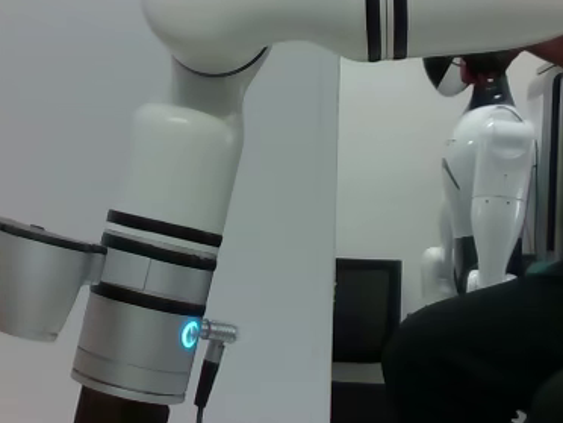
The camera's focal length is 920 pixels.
sensor-to-seated person near (x=544, y=350) distance = 1.228 meters
the surface at (x=426, y=185) vs the surface at (x=318, y=387) closest = the surface at (x=318, y=387)
lens-to-surface at (x=194, y=75) distance = 0.505 meters
closer to camera (the surface at (x=354, y=0) vs the surface at (x=471, y=237)) = the surface at (x=354, y=0)
